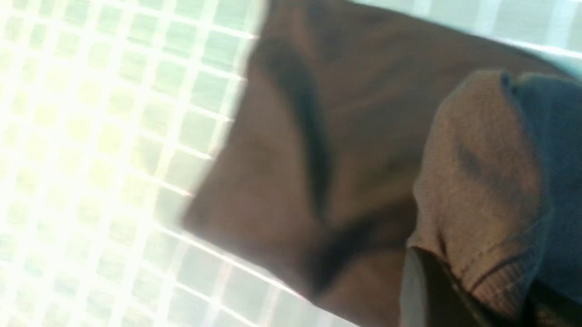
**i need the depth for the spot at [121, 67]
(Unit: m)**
0.46 metres

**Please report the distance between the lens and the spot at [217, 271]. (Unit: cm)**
38 centimetres

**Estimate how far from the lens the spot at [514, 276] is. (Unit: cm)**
9 centimetres

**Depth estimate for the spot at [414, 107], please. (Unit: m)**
0.32 metres

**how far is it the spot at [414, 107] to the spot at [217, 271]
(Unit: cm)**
23 centimetres

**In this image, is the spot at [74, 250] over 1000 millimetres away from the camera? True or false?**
False

